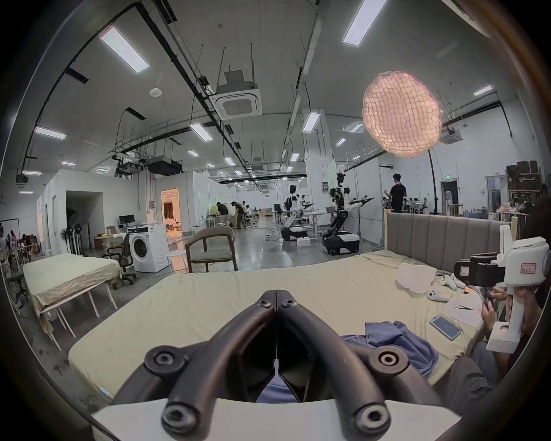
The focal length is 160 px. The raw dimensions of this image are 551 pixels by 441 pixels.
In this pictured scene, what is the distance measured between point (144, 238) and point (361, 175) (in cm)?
456.7

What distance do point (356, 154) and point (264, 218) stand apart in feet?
22.118

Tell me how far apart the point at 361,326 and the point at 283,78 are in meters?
6.159

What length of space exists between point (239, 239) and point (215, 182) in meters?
4.010

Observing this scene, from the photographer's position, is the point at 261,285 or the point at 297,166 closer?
the point at 261,285

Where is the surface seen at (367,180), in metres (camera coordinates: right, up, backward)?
(1.967, 0.873, -3.090)

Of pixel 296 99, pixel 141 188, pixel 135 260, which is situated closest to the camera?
pixel 135 260

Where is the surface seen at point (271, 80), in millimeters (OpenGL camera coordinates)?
(-144, 4658, -4092)

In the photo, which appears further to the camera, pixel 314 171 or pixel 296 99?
pixel 314 171

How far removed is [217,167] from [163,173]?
2971mm

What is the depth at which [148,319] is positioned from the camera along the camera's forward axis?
54.0cm

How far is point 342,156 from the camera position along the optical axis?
8.545 metres

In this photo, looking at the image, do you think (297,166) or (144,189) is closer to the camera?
(144,189)

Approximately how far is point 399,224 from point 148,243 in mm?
3450

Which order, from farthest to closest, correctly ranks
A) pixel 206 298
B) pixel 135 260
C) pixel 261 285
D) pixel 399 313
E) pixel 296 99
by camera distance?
1. pixel 296 99
2. pixel 135 260
3. pixel 261 285
4. pixel 206 298
5. pixel 399 313

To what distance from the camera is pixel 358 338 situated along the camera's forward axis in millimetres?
428

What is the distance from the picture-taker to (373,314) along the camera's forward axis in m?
0.543

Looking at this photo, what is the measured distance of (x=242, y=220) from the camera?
24.636ft

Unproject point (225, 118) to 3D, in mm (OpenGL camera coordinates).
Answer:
(-1227, 2512, -3372)

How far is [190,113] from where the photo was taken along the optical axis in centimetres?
498.6

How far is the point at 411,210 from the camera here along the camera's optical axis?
719.2cm

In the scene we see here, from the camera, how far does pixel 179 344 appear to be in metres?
0.431

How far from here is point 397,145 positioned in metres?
1.187
